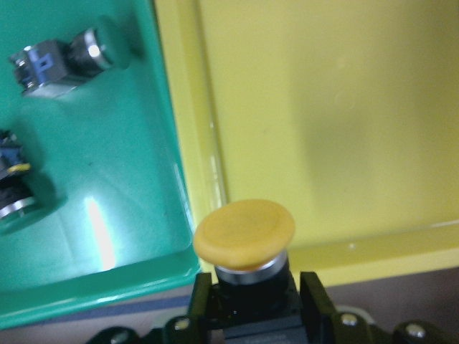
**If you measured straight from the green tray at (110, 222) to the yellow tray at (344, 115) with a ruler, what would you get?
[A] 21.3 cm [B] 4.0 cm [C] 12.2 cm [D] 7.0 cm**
A

